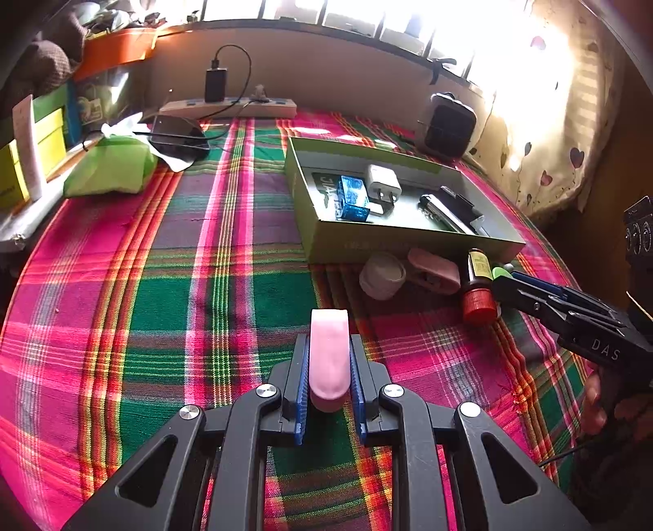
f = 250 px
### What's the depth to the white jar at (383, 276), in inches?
roughly 6 inches

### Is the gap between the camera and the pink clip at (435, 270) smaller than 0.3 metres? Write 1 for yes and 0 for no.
1

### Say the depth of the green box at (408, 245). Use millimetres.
roughly 170 millimetres

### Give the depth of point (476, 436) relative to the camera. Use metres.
roughly 0.05 metres

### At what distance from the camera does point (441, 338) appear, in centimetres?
roughly 15 centimetres

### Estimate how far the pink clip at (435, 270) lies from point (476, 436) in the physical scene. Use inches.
roughly 5 inches

